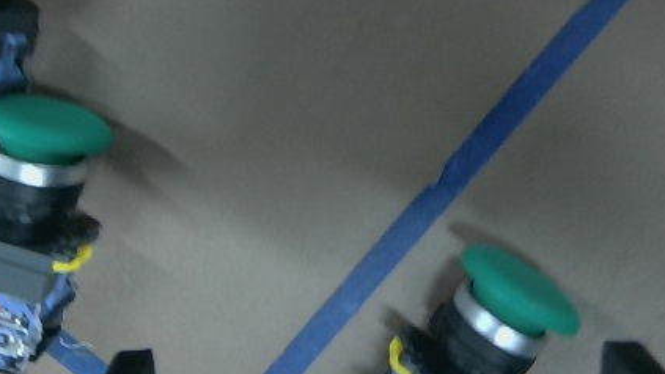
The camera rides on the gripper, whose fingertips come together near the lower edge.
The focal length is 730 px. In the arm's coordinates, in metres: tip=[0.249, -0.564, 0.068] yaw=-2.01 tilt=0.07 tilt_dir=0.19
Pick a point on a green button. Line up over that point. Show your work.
Green button: pixel (511, 288)
Where the gripper would land: (365, 265)
Gap right in the image ≈ 0.039 m
Gap up in the image ≈ 0.004 m
Image right, in the arm's axes = (cos(yaw), sin(yaw)) = (cos(-2.01), sin(-2.01)) = (-0.425, -0.905)
Image up, in the arm's axes = (-sin(yaw), cos(yaw)) = (0.905, -0.425)
Move = gap right × image right + gap up × image up = 0.039 × (-0.425, -0.905) + 0.004 × (0.905, -0.425) = (-0.013, -0.037) m
New position = tip + move = (0.249, -0.564) + (-0.013, -0.037) = (0.236, -0.601) m
Length of the move = √((-0.013)² + (-0.037)²) = 0.039 m
Already lined up (within 0.02 m)? 0.039 ≥ 0.02, so no
